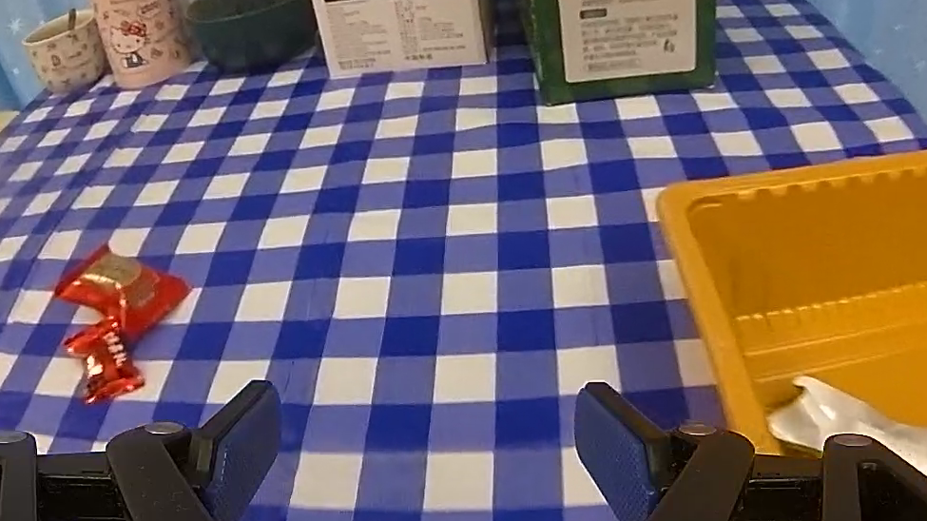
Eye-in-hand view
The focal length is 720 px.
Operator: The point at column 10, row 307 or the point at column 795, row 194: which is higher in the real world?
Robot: The point at column 795, row 194.
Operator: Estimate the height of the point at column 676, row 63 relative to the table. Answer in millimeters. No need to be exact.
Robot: Approx. 23 millimetres.
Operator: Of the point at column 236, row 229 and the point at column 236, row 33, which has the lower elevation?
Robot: The point at column 236, row 229.
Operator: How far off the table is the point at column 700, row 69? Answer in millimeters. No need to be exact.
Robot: Approx. 16 millimetres.
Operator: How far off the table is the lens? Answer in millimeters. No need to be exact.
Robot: Approx. 252 millimetres.
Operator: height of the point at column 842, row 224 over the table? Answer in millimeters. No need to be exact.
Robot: Approx. 41 millimetres.
